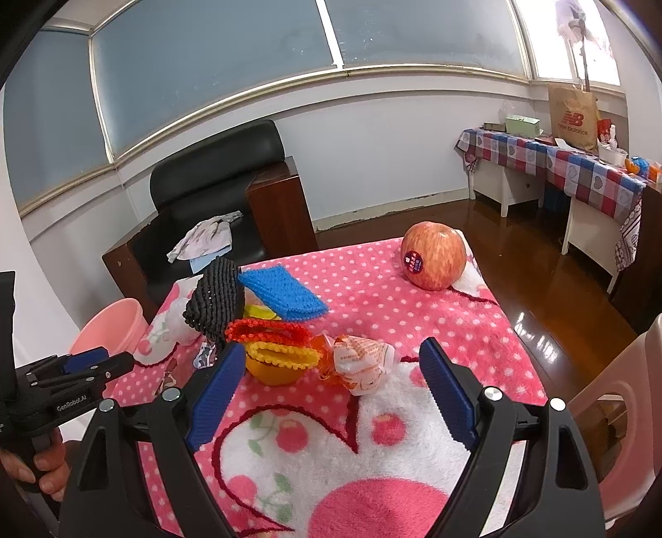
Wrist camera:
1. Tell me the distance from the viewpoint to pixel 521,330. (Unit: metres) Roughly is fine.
Approximately 0.75 metres.
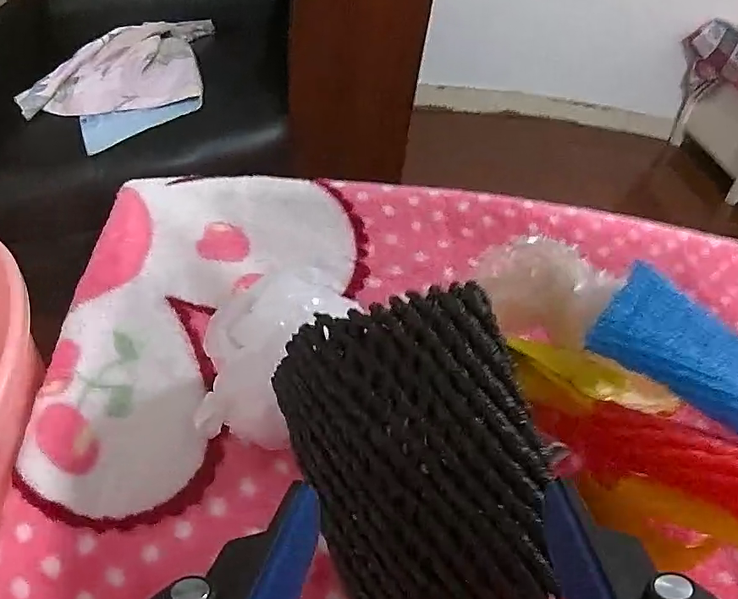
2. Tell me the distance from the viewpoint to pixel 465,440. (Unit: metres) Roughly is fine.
Approximately 0.14 metres.
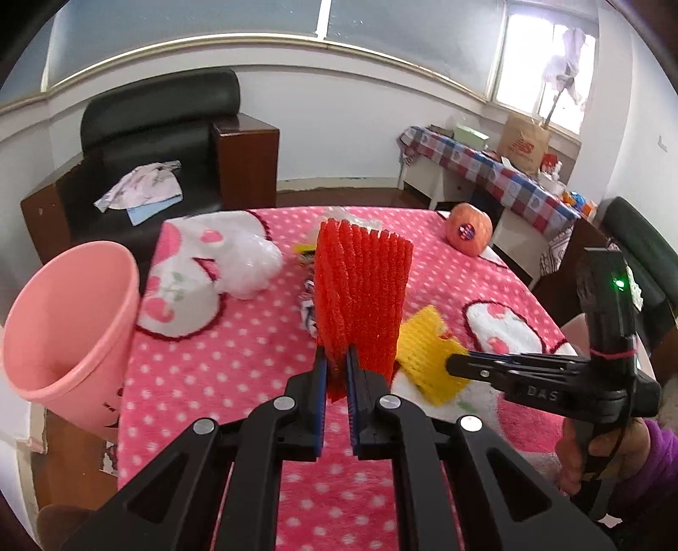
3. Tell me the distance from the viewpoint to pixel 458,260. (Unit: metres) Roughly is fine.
Approximately 0.36 metres.
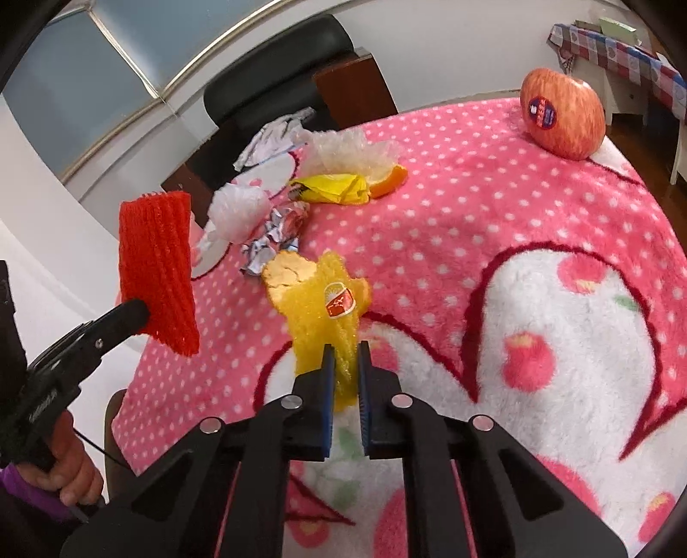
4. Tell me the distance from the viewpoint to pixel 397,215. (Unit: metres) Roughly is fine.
Approximately 0.19 metres.
